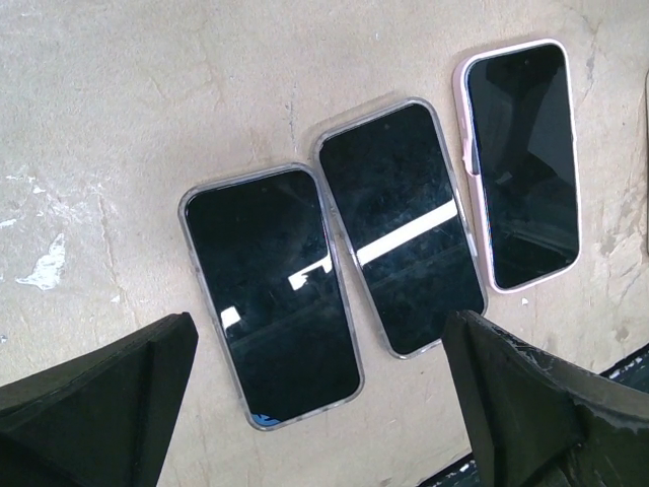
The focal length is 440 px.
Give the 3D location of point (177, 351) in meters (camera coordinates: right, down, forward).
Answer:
(-0.044, 0.033, 0.134)

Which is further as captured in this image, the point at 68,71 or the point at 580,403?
the point at 68,71

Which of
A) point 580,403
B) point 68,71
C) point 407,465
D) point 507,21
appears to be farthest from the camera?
point 407,465

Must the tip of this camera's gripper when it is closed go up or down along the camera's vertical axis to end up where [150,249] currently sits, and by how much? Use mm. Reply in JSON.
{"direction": "up", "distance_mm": 23}

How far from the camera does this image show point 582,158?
0.292 metres

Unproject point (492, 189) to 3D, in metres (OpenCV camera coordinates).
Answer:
(0.105, -0.034, 0.266)

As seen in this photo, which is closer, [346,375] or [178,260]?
[178,260]

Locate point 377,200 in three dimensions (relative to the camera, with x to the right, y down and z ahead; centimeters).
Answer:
(3.1, -2.4, 24.8)

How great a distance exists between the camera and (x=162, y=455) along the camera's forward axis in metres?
0.123

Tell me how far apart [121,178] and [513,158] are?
224 millimetres

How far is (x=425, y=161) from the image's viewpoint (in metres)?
0.250

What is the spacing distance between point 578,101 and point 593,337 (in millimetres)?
180

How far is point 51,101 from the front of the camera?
0.206 m

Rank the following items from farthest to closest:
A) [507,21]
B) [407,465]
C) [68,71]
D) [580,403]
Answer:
[407,465] > [507,21] > [68,71] > [580,403]

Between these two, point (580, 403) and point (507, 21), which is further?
point (507, 21)

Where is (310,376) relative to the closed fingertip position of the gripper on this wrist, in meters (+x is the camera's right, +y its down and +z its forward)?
(-0.007, 0.054, 0.114)

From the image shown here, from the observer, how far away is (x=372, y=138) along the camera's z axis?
0.239m

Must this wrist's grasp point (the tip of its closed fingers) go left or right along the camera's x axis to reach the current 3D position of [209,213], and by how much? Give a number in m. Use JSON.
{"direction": "left", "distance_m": 0.058}

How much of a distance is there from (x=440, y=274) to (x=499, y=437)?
17.1 cm

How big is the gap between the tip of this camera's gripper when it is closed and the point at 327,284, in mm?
105

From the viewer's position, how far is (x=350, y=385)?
0.270 m

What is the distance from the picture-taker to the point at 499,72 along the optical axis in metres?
0.251

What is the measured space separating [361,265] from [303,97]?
0.323ft

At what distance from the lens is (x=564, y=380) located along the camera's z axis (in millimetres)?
83

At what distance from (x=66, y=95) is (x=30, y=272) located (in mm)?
87

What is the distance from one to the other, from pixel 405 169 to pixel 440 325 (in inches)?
4.05

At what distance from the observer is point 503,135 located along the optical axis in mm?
260
